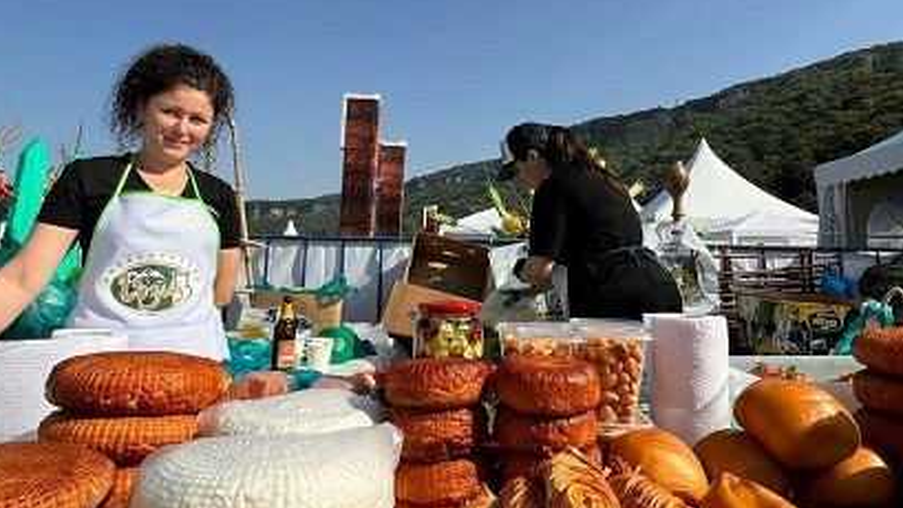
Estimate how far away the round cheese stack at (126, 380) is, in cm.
104.0
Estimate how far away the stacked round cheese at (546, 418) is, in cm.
109.4
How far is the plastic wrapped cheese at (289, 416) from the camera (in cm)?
101.0
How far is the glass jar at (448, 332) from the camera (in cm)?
152.9
